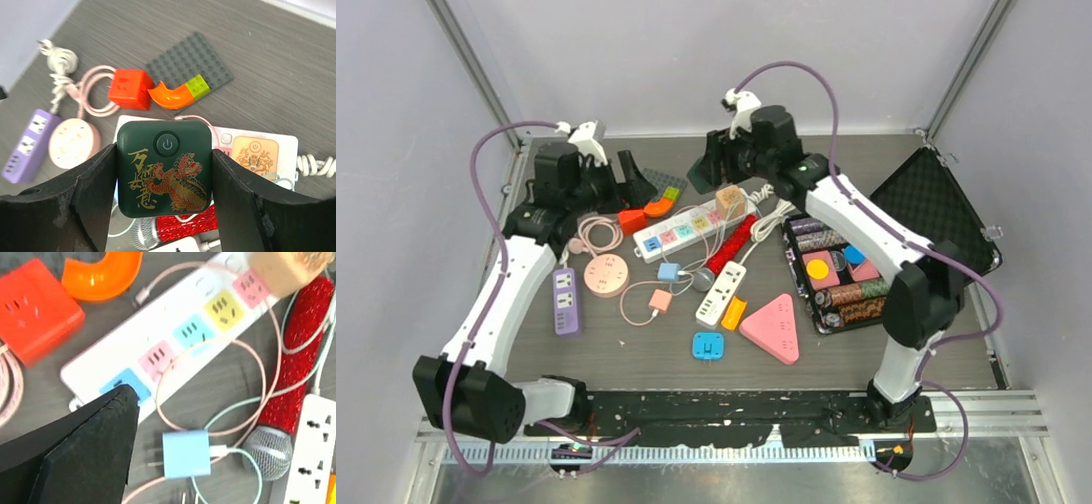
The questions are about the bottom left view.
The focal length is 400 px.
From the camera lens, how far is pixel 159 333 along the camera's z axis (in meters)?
0.385

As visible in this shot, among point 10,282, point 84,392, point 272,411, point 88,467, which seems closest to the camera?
point 88,467

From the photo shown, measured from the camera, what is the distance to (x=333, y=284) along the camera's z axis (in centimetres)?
44.5

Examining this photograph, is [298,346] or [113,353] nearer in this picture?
[113,353]

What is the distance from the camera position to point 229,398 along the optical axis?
1.400ft

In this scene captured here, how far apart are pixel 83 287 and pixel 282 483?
271 mm

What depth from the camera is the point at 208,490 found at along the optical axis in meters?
0.412

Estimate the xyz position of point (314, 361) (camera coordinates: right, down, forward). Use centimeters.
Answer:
(17.1, -1.8, 44.9)

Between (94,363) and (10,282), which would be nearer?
(10,282)

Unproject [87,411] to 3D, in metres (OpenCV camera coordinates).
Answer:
(-0.022, 0.009, 0.123)

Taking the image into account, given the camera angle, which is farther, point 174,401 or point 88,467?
point 174,401

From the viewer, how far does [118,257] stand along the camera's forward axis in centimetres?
38.9

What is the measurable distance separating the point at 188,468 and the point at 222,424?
0.219ft

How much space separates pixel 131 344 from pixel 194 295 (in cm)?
7.9

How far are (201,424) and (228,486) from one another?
70 millimetres

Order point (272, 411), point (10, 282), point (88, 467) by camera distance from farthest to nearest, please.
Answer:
point (272, 411) > point (10, 282) > point (88, 467)

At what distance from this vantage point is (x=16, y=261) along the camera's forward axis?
0.385m

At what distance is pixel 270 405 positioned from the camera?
0.405 meters

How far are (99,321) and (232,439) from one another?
0.584ft

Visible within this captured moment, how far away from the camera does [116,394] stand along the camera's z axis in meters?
0.141

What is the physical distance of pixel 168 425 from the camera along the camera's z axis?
15.64 inches

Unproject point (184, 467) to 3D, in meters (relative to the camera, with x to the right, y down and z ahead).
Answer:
(0.016, 0.082, 0.378)

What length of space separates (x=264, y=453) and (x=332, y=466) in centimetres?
12.2
